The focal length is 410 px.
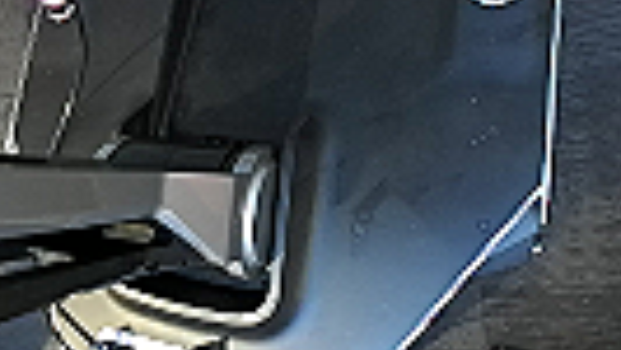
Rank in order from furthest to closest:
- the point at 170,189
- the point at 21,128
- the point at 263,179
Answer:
the point at 21,128, the point at 263,179, the point at 170,189

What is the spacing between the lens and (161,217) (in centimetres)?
27.1

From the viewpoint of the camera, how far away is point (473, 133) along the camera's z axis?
388 millimetres

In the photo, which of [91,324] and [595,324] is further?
[595,324]

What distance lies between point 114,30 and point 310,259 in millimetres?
391

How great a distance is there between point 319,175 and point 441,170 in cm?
11.6

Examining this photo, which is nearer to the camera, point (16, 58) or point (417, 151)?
point (417, 151)

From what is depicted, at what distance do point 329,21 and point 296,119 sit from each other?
0.373 ft

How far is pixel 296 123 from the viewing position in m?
0.427

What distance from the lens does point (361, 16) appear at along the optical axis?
430mm

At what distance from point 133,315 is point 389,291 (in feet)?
0.907

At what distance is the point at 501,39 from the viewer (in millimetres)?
391

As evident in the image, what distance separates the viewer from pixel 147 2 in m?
0.510

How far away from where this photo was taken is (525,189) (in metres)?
0.373

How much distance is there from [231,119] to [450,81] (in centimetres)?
24.6

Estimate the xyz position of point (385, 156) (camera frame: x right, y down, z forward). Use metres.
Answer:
(0.073, -0.019, 0.405)

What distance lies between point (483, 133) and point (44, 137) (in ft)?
1.753

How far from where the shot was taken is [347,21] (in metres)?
0.434

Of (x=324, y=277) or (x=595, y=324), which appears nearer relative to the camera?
(x=324, y=277)

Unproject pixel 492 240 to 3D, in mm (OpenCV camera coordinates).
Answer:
(161, 58, 373)

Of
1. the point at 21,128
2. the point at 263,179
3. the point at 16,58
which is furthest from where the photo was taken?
the point at 16,58

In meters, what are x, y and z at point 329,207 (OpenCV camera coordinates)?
(0.018, 0.032, 0.409)

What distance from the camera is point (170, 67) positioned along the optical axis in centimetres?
50.0
